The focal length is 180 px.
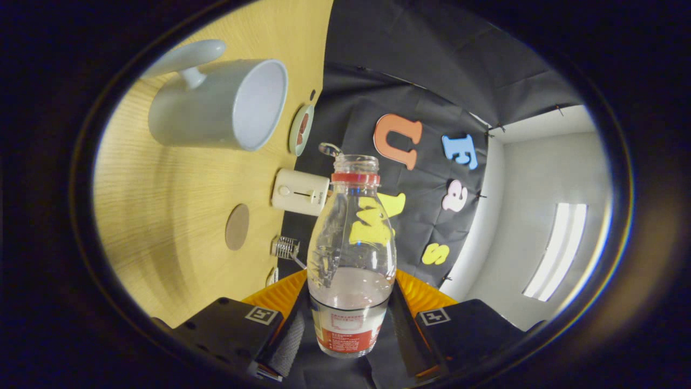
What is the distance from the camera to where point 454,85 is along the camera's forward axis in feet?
2.261

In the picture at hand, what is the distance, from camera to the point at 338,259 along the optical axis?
96 mm

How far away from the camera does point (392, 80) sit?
0.769 meters

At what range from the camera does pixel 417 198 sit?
1020 mm

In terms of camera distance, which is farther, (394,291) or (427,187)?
(427,187)

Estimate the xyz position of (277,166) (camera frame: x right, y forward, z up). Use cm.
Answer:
(-21.4, 47.9, 11.7)

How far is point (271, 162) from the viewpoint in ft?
1.353

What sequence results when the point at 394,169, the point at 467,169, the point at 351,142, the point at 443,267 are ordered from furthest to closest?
the point at 443,267 > the point at 467,169 > the point at 394,169 > the point at 351,142

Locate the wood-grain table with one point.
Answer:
[162, 216]

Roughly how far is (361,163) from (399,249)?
1.084 m

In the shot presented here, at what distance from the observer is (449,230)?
1.175 meters

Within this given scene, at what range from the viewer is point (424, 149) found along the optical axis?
959mm

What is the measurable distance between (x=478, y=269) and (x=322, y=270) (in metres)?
2.232

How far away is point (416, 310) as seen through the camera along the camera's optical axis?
7.6cm

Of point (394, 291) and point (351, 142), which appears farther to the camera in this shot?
point (351, 142)

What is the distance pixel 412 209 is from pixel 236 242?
37.54 inches

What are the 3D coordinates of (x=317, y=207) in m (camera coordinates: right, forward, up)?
(-0.093, 0.490, -0.019)

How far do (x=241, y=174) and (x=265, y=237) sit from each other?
0.307 metres
